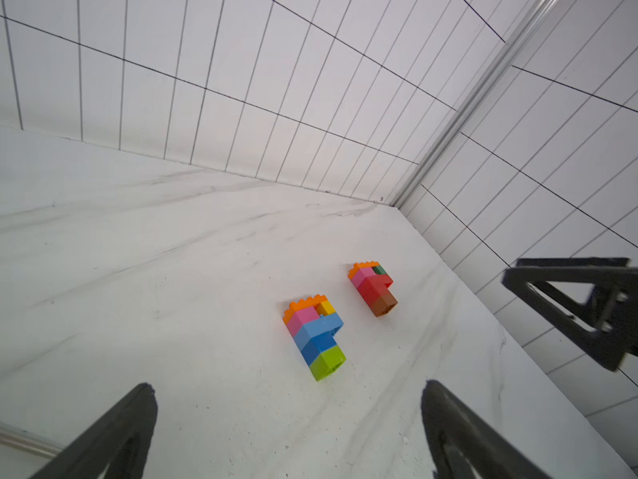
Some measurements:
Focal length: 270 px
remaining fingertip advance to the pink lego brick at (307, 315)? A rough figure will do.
21 cm more.
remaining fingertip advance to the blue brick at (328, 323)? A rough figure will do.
21 cm more.
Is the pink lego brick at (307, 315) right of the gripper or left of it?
Hmm, right.
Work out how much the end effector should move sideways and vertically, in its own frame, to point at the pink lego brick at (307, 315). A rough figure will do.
Move the gripper 3 cm right and 15 cm down.
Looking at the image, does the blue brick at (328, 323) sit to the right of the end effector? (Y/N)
Y
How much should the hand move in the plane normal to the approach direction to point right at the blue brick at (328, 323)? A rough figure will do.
To center the blue brick at (328, 323) on the tool axis, the gripper moves 6 cm right and 16 cm down.
